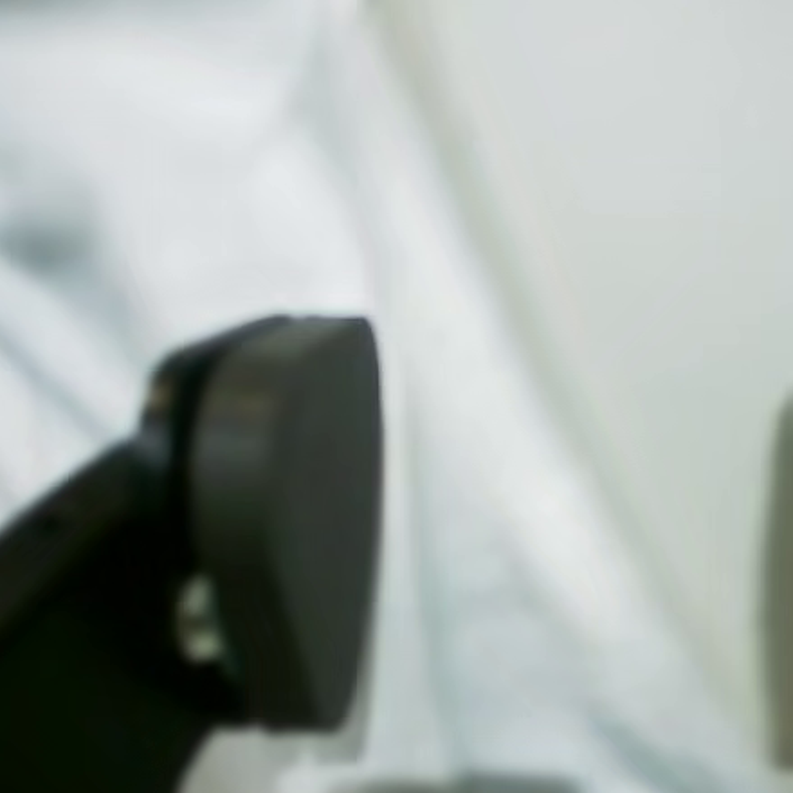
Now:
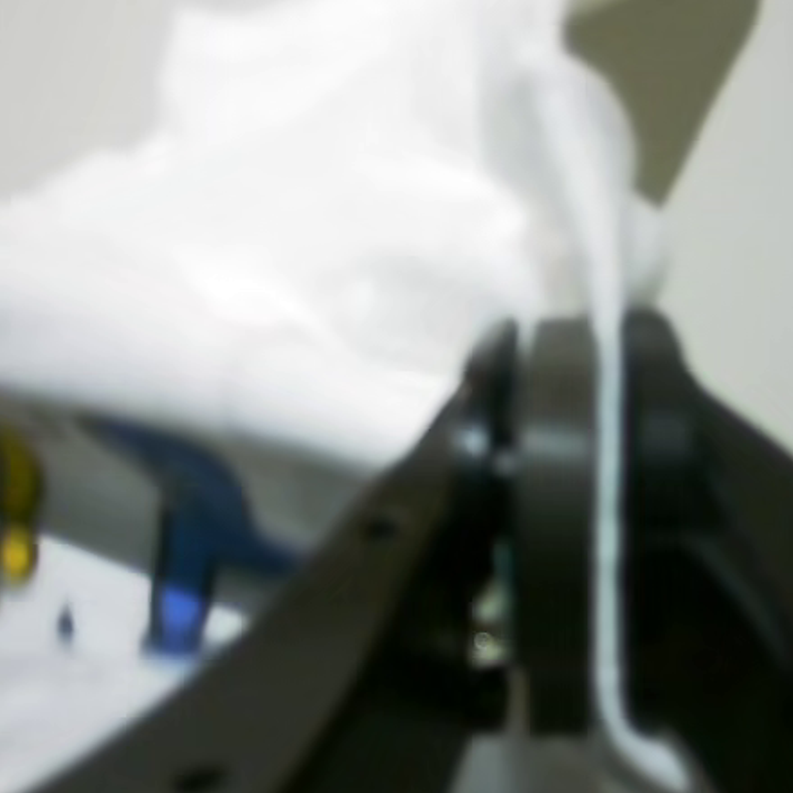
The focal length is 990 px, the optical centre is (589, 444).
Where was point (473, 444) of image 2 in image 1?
on the gripper
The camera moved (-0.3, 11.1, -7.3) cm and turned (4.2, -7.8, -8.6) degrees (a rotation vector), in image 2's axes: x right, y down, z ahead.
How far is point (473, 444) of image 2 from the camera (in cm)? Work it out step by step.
Match in image 1: it moves with the camera, so can't triangulate
Depth by eye ≈ 9.6 cm
